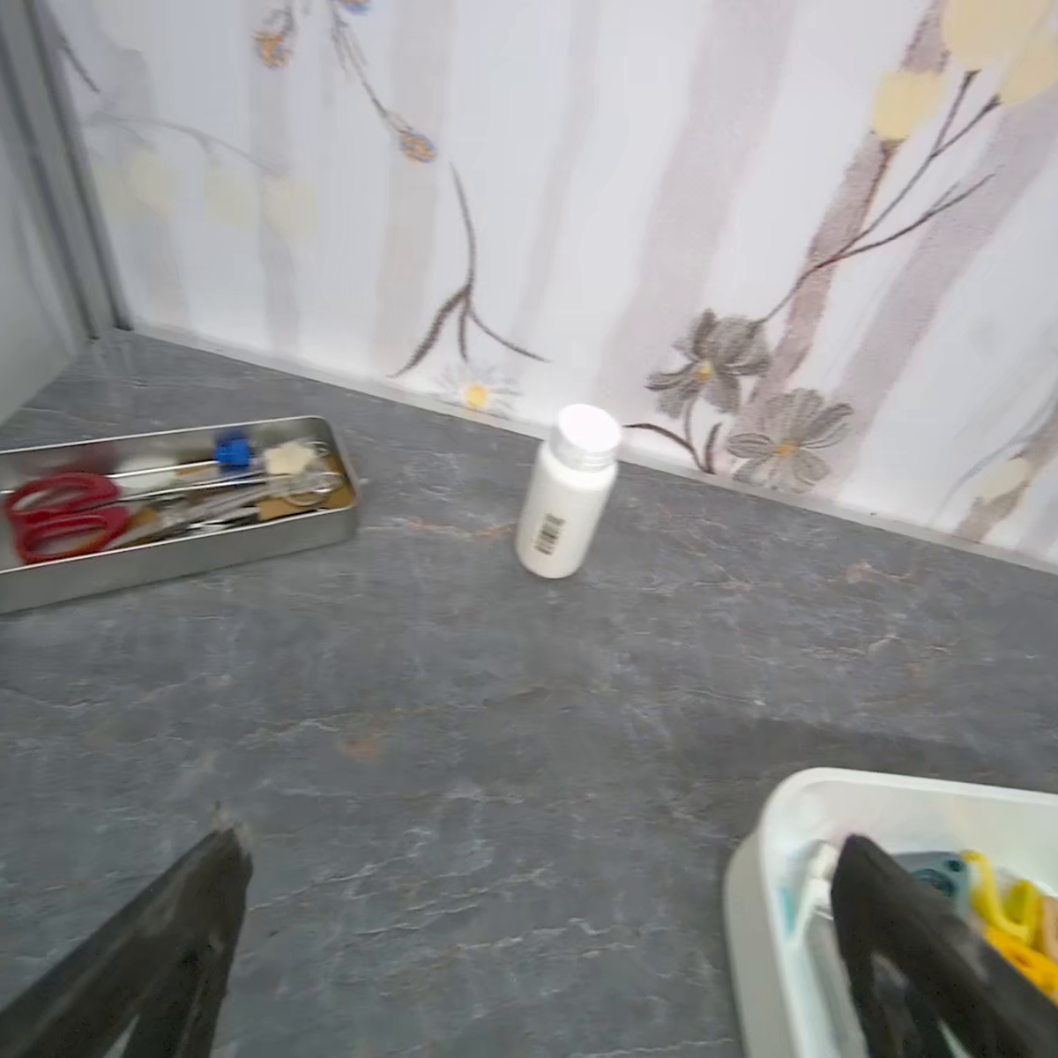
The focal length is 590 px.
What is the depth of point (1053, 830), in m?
0.314
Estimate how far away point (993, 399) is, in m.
0.490
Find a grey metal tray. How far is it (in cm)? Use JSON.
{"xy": [164, 573], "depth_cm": 33.7}
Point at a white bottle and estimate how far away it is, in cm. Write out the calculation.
Position in the image: (567, 495)
Opposite edges: (544, 579), (593, 405)
Apparent span = √((593 − 544)² + (579 − 405)²) = 181 px
Actual span ≈ 11.4 cm
Distance from the camera = focal length × actual span / apparent span = 590 × 11.4 / 181 = 37.2 cm
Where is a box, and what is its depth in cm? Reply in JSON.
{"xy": [952, 788], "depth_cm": 29.3}
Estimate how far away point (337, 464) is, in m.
0.415
